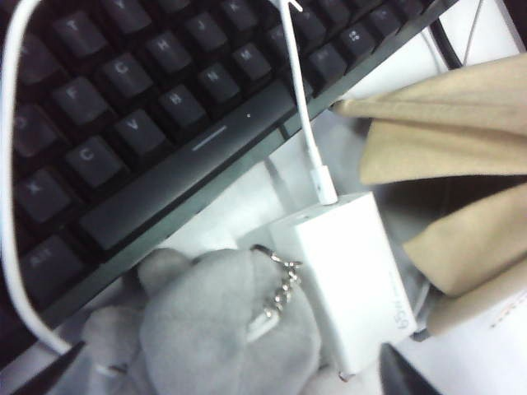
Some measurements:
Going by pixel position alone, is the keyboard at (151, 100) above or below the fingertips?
Above
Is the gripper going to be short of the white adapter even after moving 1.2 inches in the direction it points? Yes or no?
Yes
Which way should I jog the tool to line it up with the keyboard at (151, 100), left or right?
Left
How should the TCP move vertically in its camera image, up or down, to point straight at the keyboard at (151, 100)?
Up
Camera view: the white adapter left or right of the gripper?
Right
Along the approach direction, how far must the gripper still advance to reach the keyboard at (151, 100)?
3.0 inches
